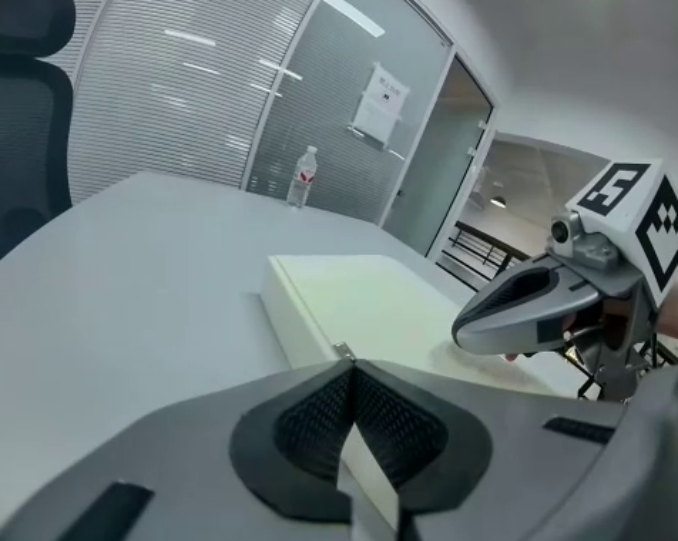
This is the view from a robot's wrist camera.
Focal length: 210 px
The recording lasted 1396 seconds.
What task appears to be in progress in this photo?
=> Two grippers appear to be handling a pale, box-like object on a table.
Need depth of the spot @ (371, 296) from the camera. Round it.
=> 24 cm
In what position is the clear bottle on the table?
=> Standing upright
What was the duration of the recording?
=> The recording lasted 1396 seconds.
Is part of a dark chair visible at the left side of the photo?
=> Yes, part of a dark chair is visible at the left side.
